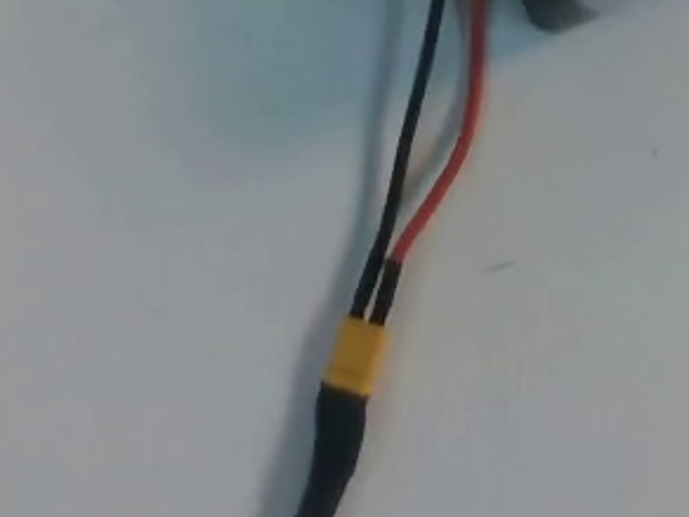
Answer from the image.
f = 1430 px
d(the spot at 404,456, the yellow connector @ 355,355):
25 millimeters.
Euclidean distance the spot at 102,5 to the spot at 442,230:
89 millimeters.
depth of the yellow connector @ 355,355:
311 millimeters.
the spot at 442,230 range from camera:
316 millimeters.
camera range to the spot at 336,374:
311 millimeters.
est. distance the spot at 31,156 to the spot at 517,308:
110 millimeters.
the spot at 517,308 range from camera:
316 millimeters.
